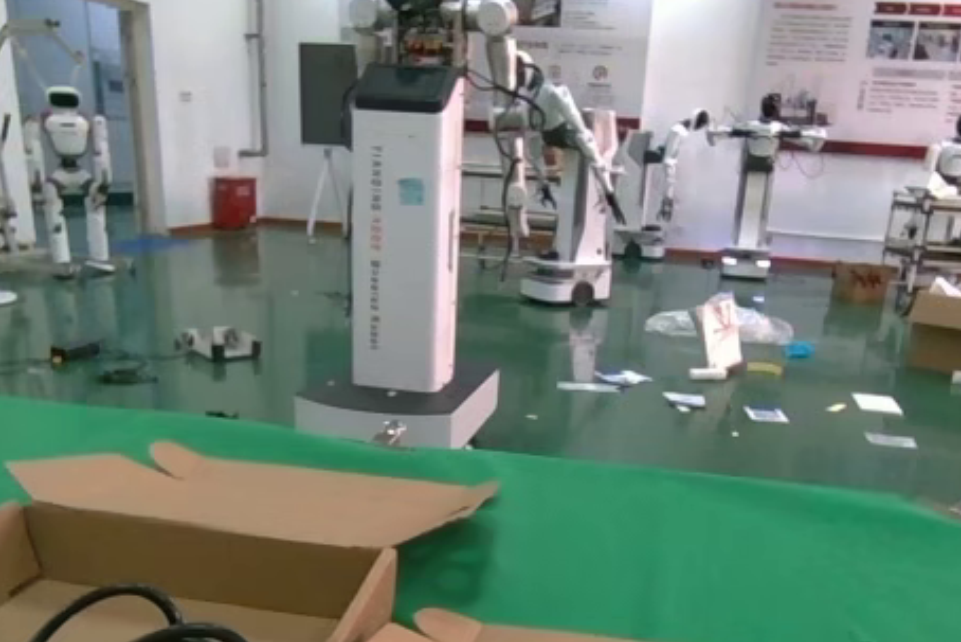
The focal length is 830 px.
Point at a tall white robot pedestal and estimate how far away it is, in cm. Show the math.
Location: (407, 380)
Opposite edges: (393, 422), (439, 66)
Size in the image = √((439 - 393)² + (422 - 66)²) = 359 px
Actual size ≈ 106.9 cm
Distance from the camera = focal length · actual size / size in the image = 830 · 106.9 / 359 = 247.2 cm
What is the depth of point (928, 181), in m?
6.075
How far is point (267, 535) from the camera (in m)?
0.503
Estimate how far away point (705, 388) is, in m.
3.948
